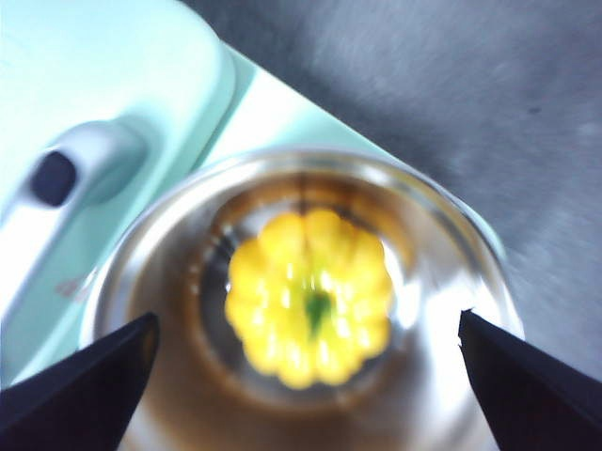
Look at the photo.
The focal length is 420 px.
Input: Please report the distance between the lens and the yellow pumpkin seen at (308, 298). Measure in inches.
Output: approximately 7.2 inches
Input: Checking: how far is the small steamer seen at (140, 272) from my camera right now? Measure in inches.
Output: approximately 6.2 inches
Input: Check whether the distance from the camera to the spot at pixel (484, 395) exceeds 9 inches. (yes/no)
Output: no
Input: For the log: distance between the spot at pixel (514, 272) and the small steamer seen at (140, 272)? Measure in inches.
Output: approximately 9.8 inches
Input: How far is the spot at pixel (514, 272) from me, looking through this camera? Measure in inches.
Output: approximately 11.7 inches
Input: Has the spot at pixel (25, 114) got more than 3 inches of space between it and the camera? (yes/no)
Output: yes
